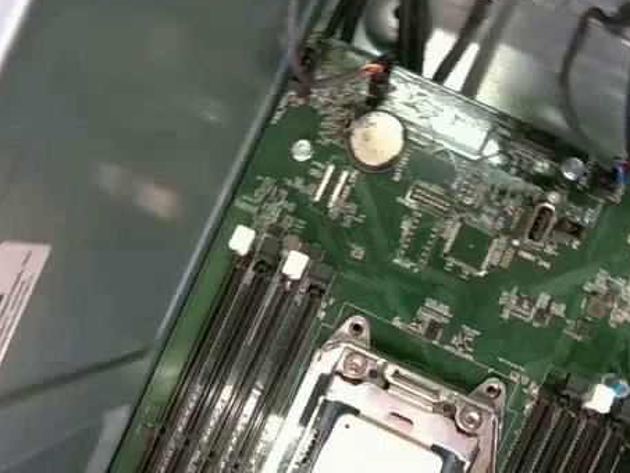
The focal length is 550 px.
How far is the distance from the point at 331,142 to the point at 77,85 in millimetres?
124

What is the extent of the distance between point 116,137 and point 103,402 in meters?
0.10

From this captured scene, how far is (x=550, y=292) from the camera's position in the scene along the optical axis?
0.20 meters

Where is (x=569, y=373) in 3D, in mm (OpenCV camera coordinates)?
(87, 47, 182)

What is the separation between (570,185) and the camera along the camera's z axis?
204 mm

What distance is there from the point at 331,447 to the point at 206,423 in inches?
1.89

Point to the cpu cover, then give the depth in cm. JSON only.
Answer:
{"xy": [409, 390], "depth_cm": 19.6}

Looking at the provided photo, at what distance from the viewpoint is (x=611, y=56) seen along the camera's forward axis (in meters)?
0.22

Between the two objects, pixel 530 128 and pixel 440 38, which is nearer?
pixel 530 128

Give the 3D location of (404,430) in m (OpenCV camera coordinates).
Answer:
(0.032, 0.070, 0.194)

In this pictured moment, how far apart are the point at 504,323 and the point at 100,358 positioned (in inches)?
5.48

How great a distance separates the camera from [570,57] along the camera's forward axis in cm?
22.1

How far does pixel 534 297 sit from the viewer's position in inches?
7.94

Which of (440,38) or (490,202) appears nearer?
(490,202)

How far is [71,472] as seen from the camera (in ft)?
0.61

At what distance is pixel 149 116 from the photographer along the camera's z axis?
128 mm

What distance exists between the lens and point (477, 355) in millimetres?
201

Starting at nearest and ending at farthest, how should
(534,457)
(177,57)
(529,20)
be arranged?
(177,57) < (534,457) < (529,20)
